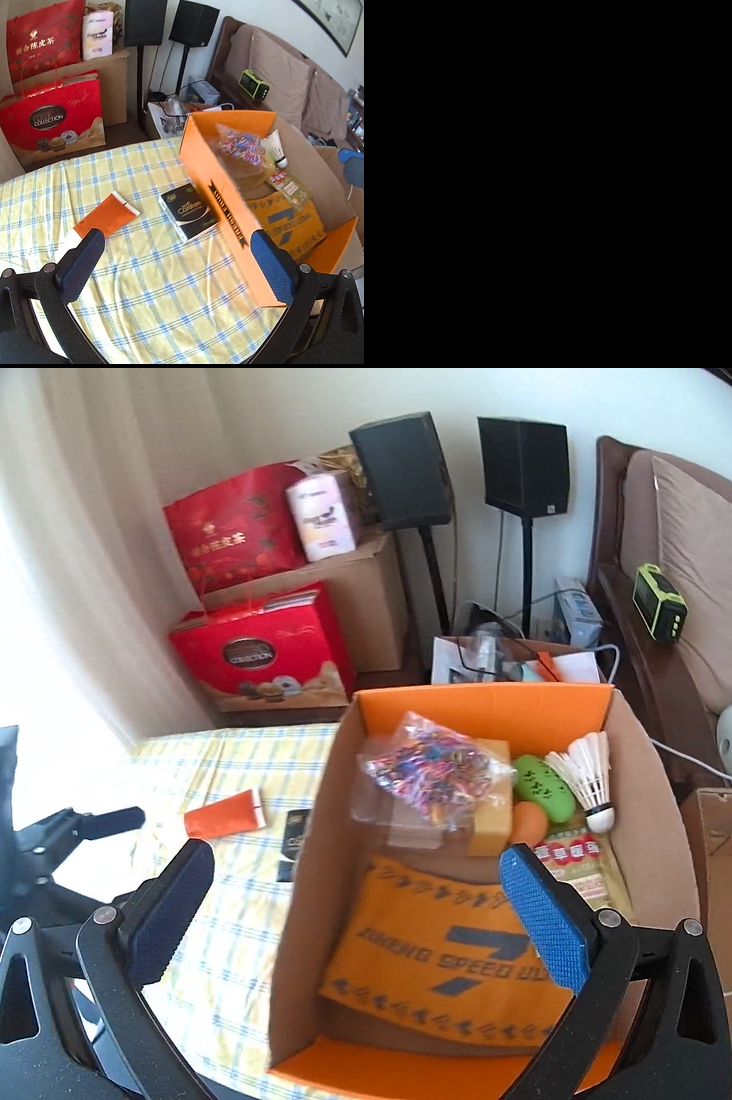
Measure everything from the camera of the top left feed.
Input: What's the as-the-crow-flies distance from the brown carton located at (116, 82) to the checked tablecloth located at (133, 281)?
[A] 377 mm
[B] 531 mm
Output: B
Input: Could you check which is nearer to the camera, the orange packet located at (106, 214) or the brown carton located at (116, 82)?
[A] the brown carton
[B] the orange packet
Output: B
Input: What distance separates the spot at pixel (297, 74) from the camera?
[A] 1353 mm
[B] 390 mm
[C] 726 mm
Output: C
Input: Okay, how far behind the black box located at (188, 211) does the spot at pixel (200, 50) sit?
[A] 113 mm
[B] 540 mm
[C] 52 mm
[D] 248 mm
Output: B
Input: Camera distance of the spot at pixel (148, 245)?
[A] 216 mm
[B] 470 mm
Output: A
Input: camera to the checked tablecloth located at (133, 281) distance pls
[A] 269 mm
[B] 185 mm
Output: B
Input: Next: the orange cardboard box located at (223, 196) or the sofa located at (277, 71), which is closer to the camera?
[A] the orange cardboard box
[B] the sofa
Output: A
